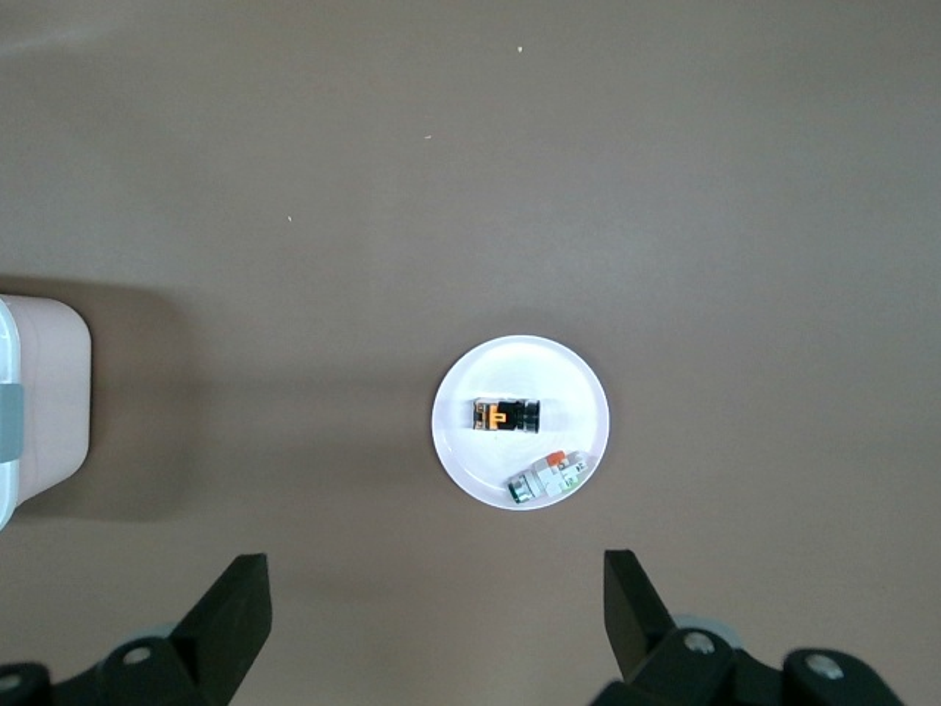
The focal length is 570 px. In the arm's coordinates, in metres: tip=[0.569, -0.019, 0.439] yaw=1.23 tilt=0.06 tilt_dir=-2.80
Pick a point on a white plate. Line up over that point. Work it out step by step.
White plate: at (510, 366)
Spot straight below the gripper: (475, 382)
Offset right in the picture ≈ 0.037 m
Offset up in the picture ≈ 0.015 m
Picture right, in the arm's axes = (cos(yaw), sin(yaw)) = (cos(1.23), sin(1.23)) = (0.334, 0.942)
Picture up, in the arm's axes = (-sin(yaw), cos(yaw)) = (-0.942, 0.334)
Move = offset right · picture right + offset up · picture up = 0.037 · (0.334, 0.942) + 0.015 · (-0.942, 0.334) = (-0.002, 0.040) m
New position = tip + move = (0.569, -0.019) + (-0.002, 0.040) = (0.567, 0.021) m
Distance to move = √((-0.002)² + 0.040²) = 0.040 m
Lined up to begin with (within 0.02 m)? 0.040 ≥ 0.02, so no
